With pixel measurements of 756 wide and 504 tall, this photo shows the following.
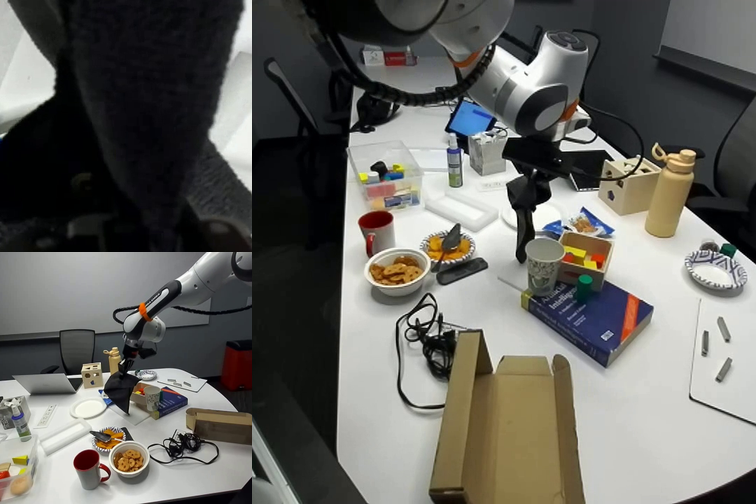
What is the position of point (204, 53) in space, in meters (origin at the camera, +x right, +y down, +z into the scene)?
(0.015, -0.014, 0.113)

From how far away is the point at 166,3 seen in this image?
110mm

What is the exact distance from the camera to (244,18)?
0.43m

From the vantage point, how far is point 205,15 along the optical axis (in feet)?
0.36

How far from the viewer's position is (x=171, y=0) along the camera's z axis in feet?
0.36

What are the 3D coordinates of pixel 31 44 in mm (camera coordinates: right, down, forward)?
(-66, -57, 379)

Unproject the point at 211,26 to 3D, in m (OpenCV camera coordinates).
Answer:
(0.016, -0.019, 0.111)

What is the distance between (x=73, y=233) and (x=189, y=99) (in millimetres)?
41

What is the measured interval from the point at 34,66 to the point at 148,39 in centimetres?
28.8

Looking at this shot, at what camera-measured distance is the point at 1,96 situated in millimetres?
397

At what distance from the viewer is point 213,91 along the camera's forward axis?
118mm

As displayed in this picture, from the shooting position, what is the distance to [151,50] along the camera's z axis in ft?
0.37

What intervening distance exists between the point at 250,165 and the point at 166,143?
0.41 meters

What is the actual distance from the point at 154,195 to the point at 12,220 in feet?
0.18

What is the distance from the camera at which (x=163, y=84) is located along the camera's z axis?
0.12 metres

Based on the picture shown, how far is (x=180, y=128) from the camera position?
0.12 metres
